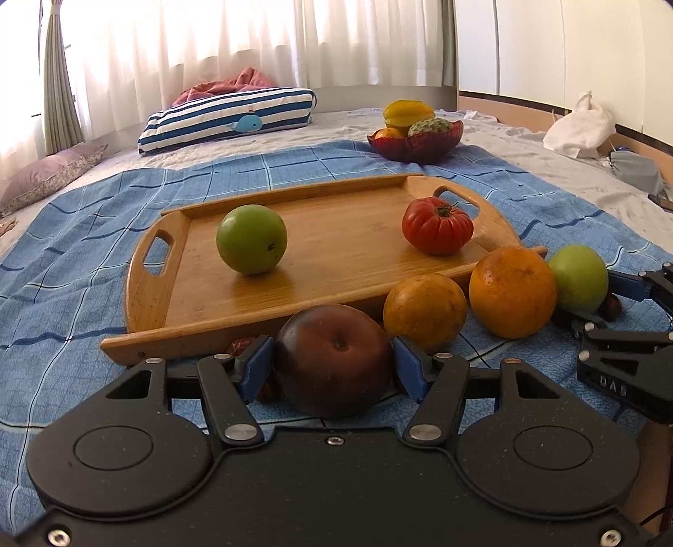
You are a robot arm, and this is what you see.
Width-wise, the ribbed red tomato near (435,227) comes in at 6.1 cm.
The true width of the green fruit near (251,240) is 5.8 cm.
The true width of the dark red round apple near (332,356) is 5.4 cm.
